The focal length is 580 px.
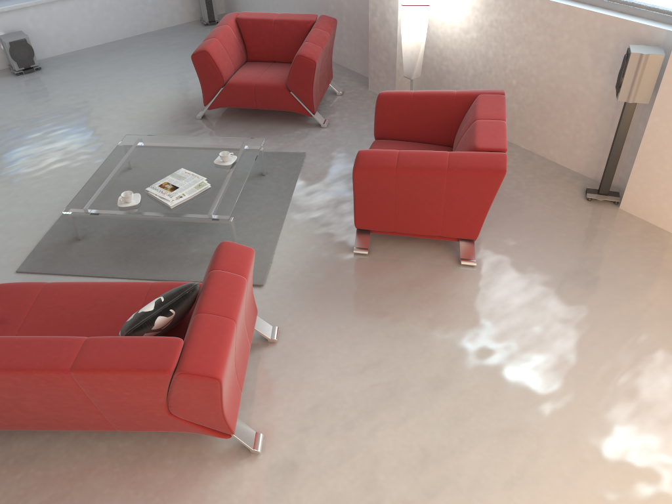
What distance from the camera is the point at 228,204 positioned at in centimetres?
393

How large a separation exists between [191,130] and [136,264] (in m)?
1.92

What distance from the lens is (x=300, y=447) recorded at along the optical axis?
2.82 m

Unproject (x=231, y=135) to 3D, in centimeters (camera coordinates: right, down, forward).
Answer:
(-95, -106, 531)

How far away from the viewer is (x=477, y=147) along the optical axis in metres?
3.55

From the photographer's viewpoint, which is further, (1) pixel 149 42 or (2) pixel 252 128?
(1) pixel 149 42

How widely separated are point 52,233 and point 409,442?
9.77 ft

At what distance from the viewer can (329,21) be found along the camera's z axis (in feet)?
18.1

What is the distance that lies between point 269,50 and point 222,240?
7.99 ft

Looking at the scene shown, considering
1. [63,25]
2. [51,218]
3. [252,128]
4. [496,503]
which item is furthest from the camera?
[63,25]

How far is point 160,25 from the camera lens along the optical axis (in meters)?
7.65

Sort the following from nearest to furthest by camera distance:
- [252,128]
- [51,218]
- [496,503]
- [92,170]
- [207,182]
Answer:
1. [496,503]
2. [207,182]
3. [51,218]
4. [92,170]
5. [252,128]

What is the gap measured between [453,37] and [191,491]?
4.18 m

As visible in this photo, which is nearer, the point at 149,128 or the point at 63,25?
the point at 149,128

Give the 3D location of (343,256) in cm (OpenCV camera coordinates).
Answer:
(5, 3, 392)

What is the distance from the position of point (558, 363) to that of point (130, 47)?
6323 millimetres

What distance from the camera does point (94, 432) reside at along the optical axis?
2920 mm

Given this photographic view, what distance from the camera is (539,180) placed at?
15.0 feet

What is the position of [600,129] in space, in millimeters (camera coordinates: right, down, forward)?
(1965, -910, 4329)

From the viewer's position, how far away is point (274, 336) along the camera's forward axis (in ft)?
10.9

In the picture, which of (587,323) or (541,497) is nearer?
(541,497)

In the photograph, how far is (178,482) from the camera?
269 cm

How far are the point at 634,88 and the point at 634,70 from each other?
0.38 ft
